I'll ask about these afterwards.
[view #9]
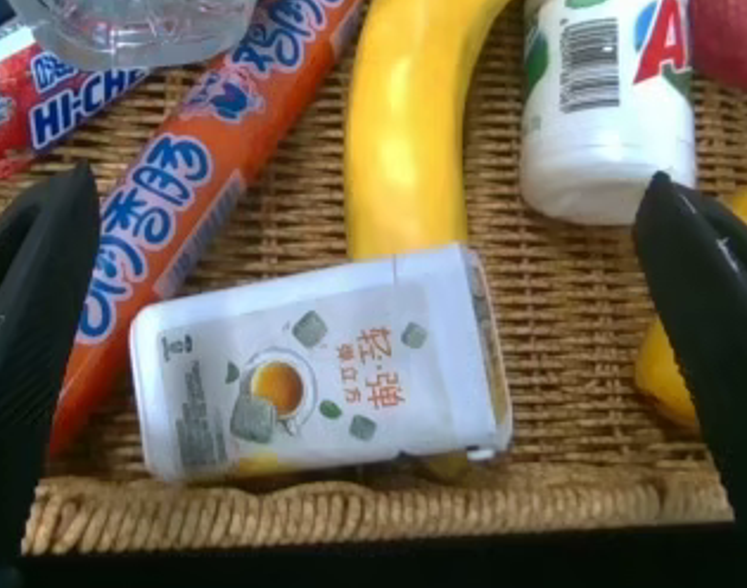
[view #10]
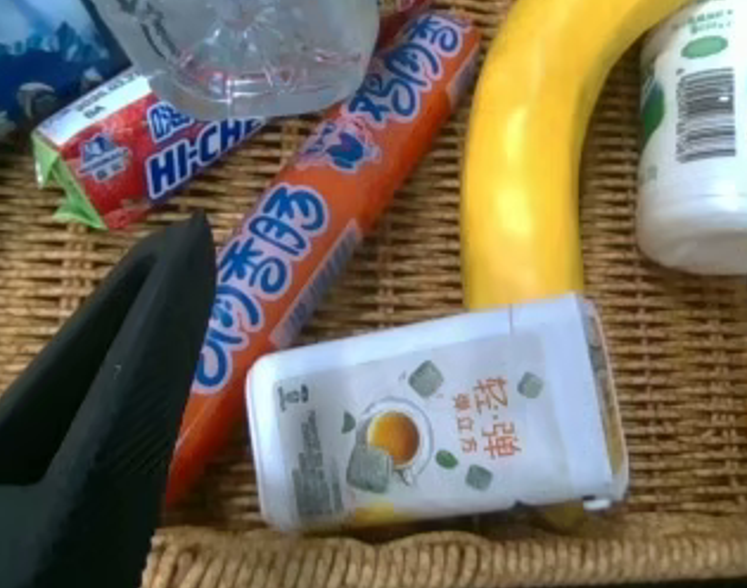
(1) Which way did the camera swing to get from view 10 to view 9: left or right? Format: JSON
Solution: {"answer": "right"}
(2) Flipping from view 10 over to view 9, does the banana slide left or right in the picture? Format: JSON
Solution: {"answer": "left"}
